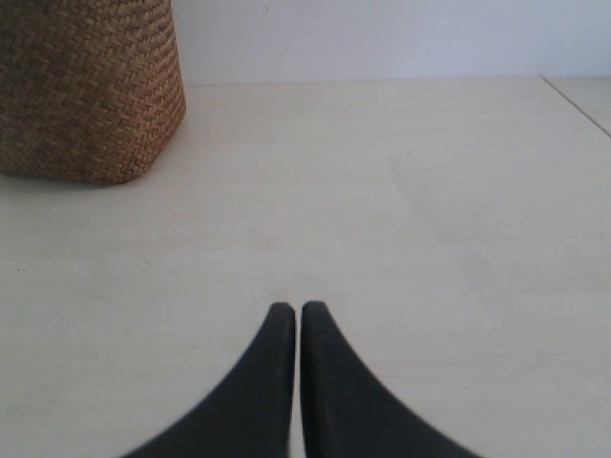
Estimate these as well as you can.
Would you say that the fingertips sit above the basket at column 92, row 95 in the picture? no
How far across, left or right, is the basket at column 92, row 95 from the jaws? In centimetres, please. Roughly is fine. left: 17
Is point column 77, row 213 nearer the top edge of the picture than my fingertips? yes
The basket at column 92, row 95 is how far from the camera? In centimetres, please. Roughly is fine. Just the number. 40
